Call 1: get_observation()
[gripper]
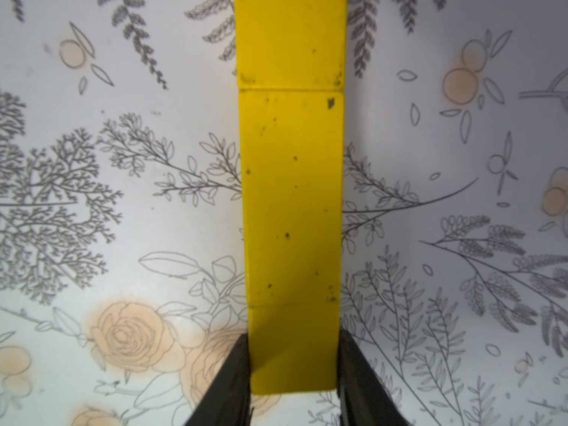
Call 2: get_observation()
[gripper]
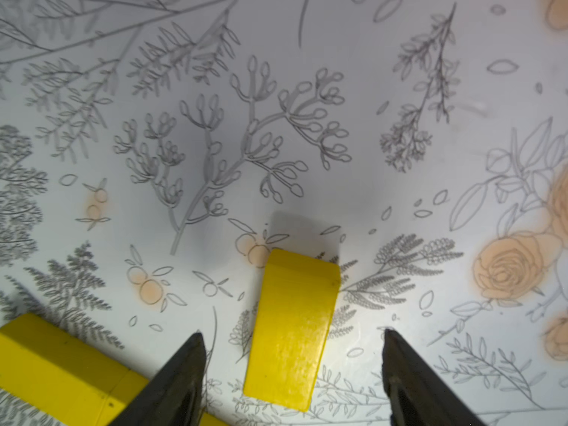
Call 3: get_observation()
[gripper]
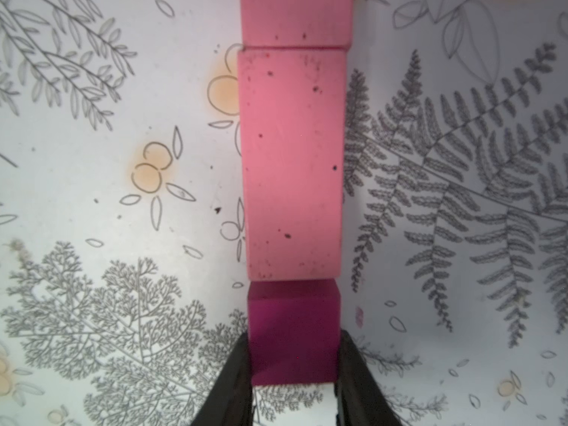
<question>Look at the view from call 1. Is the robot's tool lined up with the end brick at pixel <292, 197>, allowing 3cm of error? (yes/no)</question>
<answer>No</answer>
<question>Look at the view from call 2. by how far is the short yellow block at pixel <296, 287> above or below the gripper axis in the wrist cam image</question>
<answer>Move 1.4cm up.</answer>
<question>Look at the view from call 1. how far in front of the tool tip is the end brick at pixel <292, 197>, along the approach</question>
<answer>About 0.5cm, forward only.</answer>
